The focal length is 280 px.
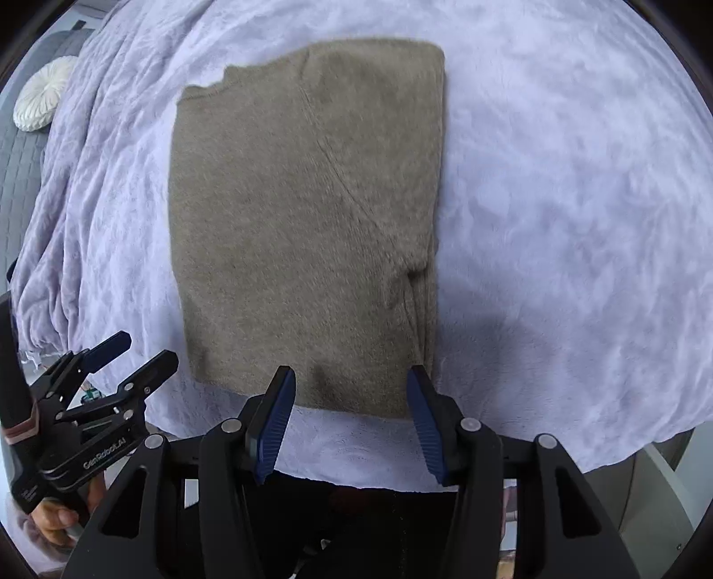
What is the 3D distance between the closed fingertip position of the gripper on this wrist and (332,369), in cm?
3.3

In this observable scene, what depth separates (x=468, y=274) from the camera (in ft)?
0.49

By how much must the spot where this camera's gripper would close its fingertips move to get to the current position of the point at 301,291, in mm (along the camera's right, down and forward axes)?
(-30, -44, 36)

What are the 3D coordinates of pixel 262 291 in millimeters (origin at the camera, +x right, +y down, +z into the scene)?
(-56, -8, 172)

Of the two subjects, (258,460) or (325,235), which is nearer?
(258,460)

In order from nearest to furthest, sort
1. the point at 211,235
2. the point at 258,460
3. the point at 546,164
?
1. the point at 258,460
2. the point at 546,164
3. the point at 211,235

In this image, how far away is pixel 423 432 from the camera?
89mm

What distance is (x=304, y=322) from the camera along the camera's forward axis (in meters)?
0.17

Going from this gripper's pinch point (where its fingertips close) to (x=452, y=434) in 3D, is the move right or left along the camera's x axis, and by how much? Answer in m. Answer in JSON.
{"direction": "right", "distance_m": 0.030}

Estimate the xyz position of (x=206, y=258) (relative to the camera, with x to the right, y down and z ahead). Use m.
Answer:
(-0.105, -0.033, 0.180)

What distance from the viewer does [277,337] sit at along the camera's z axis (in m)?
0.17

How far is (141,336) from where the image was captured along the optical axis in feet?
0.91

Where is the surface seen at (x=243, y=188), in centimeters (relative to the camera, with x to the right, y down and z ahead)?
(-7.1, -7.7, 16.3)

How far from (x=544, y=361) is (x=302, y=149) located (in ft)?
0.65

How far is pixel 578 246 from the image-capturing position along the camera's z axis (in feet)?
0.40

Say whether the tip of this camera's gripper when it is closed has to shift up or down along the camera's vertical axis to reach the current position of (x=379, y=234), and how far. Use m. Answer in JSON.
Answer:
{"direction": "up", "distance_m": 0.071}

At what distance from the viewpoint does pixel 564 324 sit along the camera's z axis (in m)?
0.13

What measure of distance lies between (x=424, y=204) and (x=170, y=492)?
6.08 inches

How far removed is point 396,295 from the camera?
0.481 ft

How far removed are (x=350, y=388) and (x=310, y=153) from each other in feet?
0.46

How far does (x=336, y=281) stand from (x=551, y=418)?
0.17 meters

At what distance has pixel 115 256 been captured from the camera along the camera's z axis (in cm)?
29.1

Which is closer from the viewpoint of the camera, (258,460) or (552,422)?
(258,460)

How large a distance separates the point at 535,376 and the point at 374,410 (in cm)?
10.5

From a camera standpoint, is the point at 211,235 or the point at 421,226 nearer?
the point at 421,226

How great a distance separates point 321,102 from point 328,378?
17.3 centimetres

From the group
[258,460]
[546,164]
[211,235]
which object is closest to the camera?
[258,460]
